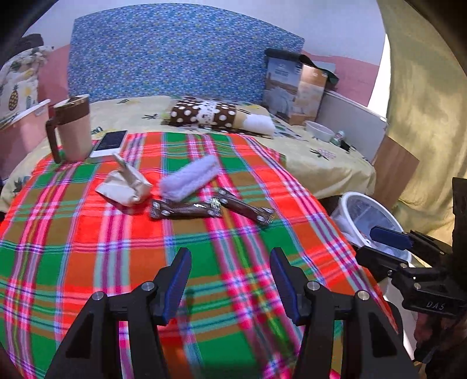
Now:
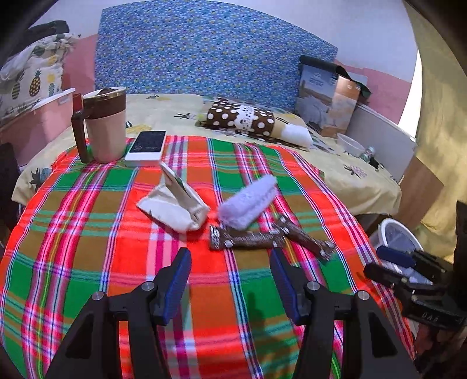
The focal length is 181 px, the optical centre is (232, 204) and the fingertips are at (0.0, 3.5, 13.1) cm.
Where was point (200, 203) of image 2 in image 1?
[139, 179]
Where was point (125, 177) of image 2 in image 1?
[89, 170]
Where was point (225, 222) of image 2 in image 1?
[165, 196]
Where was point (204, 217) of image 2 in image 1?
[146, 192]
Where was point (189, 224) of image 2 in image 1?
[130, 197]
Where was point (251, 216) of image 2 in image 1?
[188, 190]
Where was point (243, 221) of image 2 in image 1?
[178, 193]
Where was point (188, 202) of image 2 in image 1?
[132, 180]
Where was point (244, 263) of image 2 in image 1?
[181, 229]
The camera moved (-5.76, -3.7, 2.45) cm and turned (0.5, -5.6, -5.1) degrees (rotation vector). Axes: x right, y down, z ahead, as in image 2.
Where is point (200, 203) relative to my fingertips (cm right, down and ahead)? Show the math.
Same point in image 1: (139, 179)
Lens distortion: too large to triangulate
Depth by eye ≈ 18.7 cm
Right of the camera = (x − centre x) × depth ÷ focal length = (200 − 232) × 18.7 ÷ 181 = -3.3 cm
Down from the camera = (y − centre y) × depth ÷ focal length = (203 − 204) × 18.7 ÷ 181 = -0.1 cm
From the fingertips = (right, down, depth) − fingertips = (-3.3, -0.1, 18.7) − (0.0, 3.5, 13.1) = (-3.3, -3.6, 5.6) cm
Would closing now pinch that exact spot? no
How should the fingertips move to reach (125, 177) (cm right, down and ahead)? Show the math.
Same point in image 1: (89, 170)
Lens distortion: too large to triangulate
Depth by eye ≈ 24.8 cm
Right of the camera ≈ -16.9 cm
Down from the camera ≈ -4.4 cm
From the fingertips = (right, down, depth) − fingertips = (-16.9, -4.4, 24.8) − (0.0, 3.5, 13.1) = (-16.9, -7.9, 11.7) cm
Would closing now pinch that exact spot? no
